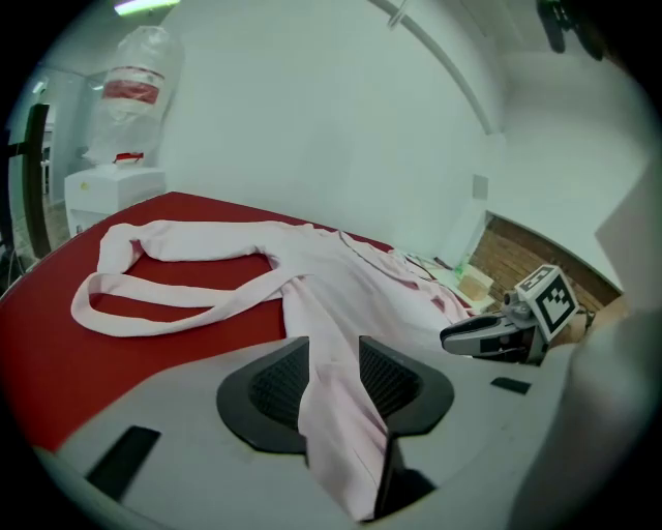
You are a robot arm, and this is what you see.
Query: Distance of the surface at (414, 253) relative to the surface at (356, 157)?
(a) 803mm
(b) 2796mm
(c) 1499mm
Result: a
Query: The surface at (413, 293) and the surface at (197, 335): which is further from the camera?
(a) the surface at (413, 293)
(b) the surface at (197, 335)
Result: a
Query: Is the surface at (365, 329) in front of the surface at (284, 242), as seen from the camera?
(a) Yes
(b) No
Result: a
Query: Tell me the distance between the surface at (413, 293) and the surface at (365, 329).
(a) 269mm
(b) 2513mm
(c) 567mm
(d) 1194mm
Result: a
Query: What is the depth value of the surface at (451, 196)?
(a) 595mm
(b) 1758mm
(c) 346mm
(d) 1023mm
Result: d
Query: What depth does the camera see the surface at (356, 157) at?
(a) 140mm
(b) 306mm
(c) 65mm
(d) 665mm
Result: d
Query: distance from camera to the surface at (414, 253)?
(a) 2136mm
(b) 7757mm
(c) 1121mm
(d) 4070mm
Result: c
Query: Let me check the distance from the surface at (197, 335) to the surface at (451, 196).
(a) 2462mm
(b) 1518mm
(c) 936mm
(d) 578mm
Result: b
